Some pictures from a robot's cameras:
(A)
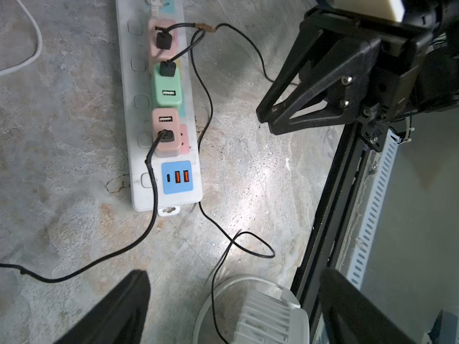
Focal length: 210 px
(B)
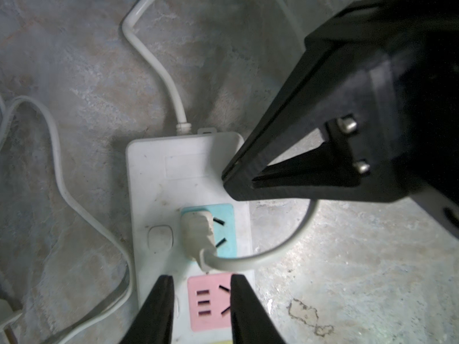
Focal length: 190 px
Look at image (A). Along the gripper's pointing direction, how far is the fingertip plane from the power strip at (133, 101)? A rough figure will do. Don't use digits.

Seventeen centimetres

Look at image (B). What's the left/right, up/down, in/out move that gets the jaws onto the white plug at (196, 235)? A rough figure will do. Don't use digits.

Zero centimetres to the left, then one centimetre up, then two centimetres forward

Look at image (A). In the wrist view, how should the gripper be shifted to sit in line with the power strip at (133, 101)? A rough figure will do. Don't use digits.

Eleven centimetres to the left, then four centimetres up

